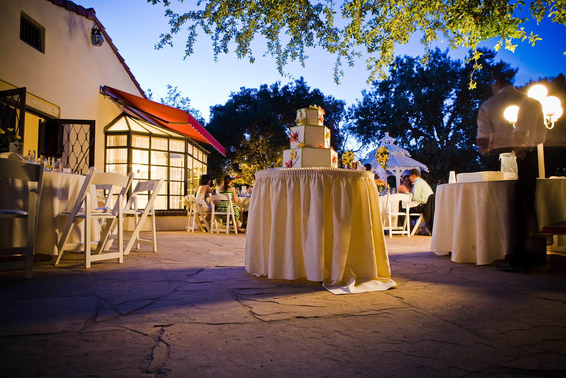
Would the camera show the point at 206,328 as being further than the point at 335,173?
No

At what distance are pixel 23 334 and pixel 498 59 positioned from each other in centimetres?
2596

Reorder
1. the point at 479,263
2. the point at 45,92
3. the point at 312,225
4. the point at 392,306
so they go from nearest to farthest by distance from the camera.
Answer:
the point at 392,306, the point at 312,225, the point at 479,263, the point at 45,92

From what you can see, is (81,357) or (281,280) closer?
(81,357)

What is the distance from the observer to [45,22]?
6812 mm

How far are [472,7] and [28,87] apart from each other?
7080 millimetres

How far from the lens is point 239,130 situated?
2109 cm

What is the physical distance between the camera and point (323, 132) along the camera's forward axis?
3.17m

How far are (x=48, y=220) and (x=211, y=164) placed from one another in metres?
17.7

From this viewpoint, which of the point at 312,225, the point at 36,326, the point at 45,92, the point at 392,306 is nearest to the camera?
the point at 36,326

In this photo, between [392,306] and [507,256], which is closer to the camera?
[392,306]

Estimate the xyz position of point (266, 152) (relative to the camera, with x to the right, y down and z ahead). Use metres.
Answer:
(-0.86, -1.86, 18.39)

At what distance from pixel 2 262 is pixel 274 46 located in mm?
4532

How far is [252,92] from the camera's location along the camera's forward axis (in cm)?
2291

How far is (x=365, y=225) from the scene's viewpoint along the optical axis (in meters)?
2.79

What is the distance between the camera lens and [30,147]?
25.8 ft

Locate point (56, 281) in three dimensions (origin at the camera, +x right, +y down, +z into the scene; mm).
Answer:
(-1782, 727, 2820)

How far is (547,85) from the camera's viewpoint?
1864 centimetres

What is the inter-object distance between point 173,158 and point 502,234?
838 centimetres

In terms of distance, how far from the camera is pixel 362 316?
1.96 m

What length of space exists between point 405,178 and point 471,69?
650 inches

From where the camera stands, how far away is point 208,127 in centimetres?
2250

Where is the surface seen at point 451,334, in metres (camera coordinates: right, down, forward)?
(0.78, 0.68, 1.67)
